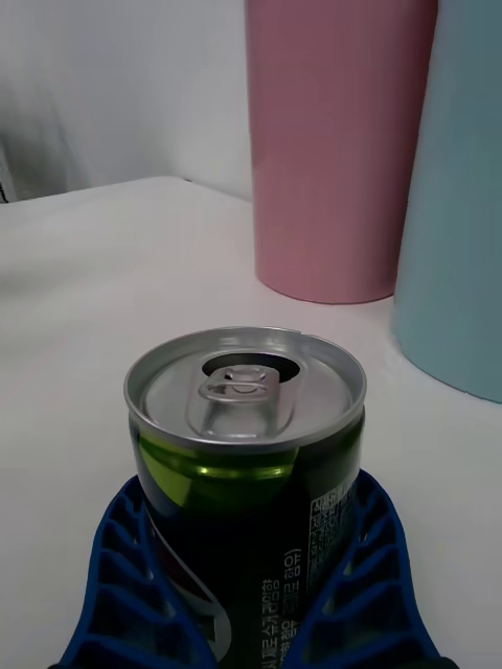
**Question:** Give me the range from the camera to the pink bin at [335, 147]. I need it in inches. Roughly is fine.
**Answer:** The distance from the camera to the pink bin at [335, 147] is 11 in.

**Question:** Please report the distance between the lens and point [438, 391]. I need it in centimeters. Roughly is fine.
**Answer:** Point [438, 391] lies at roughly 26 cm from the camera.

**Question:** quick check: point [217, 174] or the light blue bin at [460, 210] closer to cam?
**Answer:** Comparing point [217, 174] and the light blue bin at [460, 210], the smaller distance from the camera belongs to the light blue bin at [460, 210].

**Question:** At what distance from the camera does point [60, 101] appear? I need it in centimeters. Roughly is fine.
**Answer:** The distance from the camera to point [60, 101] is 115 cm.

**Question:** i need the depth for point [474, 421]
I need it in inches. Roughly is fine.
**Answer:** Along the camera's viewing axis, point [474, 421] is 9 in out.

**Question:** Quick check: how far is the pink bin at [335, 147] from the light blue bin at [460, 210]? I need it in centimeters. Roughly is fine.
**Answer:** Measured in 3D, the distance from the pink bin at [335, 147] to the light blue bin at [460, 210] is 11 cm.

